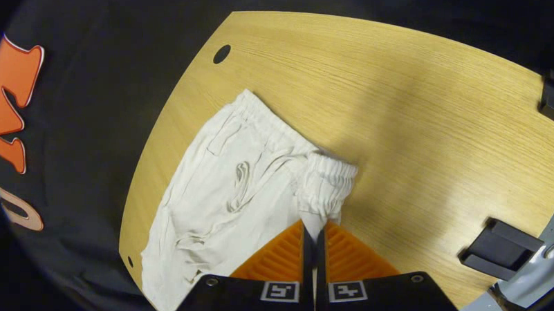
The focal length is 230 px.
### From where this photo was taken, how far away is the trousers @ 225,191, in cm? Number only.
31.0

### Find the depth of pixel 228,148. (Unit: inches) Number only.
12.8

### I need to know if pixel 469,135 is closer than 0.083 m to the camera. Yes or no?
no

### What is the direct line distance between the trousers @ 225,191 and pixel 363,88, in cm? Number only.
24.3

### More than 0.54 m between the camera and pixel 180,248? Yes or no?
no

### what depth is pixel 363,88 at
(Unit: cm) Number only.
23.2

